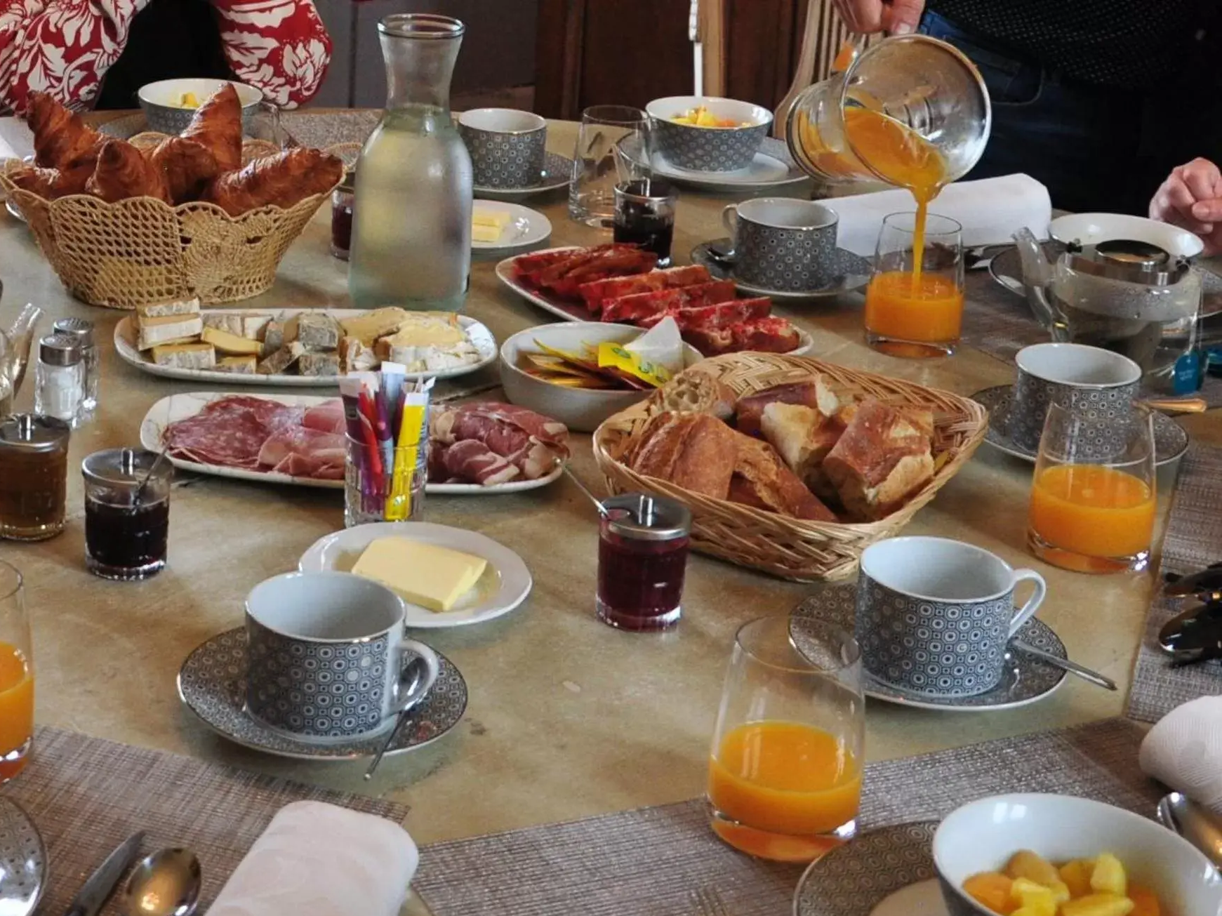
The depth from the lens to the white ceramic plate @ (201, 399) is 1.9 metres.
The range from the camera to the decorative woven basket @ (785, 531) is 1.7 metres.
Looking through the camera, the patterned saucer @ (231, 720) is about 1.5 metres away.
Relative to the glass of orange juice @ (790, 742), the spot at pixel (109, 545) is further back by 0.2 metres.
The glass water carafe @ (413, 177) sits 2.1 metres from the camera.
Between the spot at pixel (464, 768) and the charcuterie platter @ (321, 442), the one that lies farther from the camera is the charcuterie platter @ (321, 442).
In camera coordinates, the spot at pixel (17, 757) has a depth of 1.5 metres.
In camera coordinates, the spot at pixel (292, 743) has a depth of 1.5 metres.
